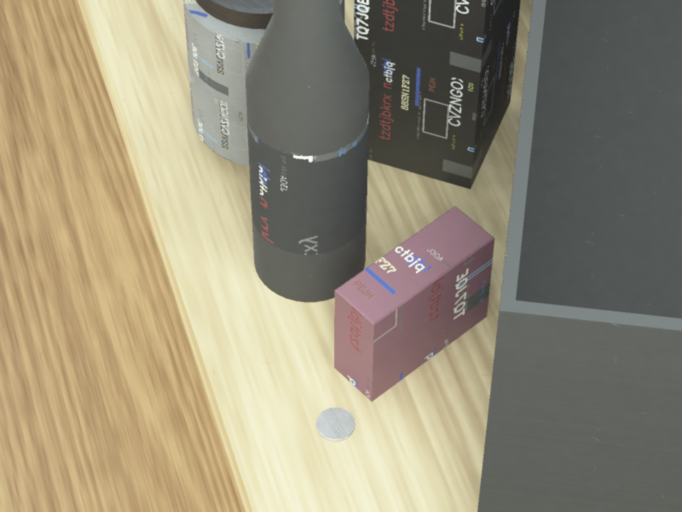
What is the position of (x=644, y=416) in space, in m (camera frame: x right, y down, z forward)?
(0.123, 0.065, 0.800)

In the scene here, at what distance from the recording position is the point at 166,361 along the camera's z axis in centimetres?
184.0

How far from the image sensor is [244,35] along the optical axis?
101.8cm

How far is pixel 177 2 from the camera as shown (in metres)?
1.18

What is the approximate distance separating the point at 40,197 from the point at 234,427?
1.02 metres

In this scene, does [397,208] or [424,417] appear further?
[397,208]

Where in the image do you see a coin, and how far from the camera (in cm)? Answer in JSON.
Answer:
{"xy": [335, 424], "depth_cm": 98.9}

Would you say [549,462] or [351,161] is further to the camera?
[351,161]

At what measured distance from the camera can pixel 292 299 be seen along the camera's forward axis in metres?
1.04

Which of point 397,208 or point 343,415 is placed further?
point 397,208

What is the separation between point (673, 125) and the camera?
111.8 centimetres

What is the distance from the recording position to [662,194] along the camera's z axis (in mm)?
1085

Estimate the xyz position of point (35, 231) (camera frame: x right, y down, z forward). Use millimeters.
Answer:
(-300, -24, 1938)

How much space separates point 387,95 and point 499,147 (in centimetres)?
8.7

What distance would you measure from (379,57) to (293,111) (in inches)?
4.76

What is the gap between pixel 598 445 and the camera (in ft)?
2.69

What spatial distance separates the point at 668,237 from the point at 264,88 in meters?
0.26

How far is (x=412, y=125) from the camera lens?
1.07 metres
